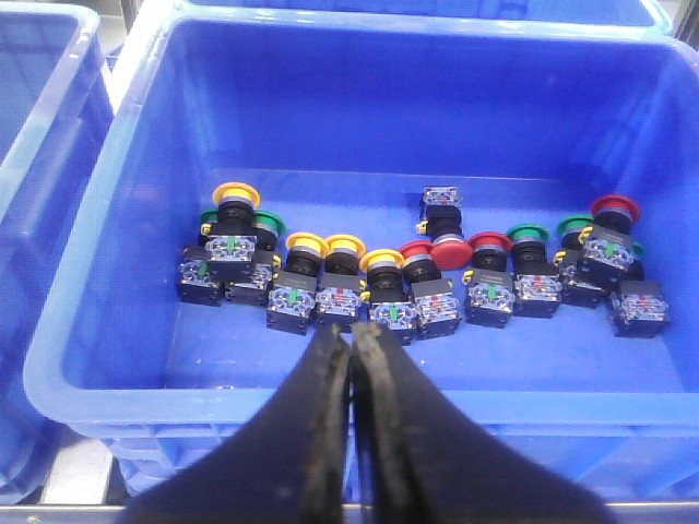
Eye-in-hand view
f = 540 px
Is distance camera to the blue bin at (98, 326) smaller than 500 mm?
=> Yep.
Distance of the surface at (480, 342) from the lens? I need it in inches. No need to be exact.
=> 17 in.
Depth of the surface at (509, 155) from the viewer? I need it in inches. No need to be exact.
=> 21 in.
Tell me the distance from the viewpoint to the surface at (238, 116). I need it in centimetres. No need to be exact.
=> 49 cm.
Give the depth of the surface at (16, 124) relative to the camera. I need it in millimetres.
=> 481 mm.
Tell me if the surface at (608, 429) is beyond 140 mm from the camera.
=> Yep.
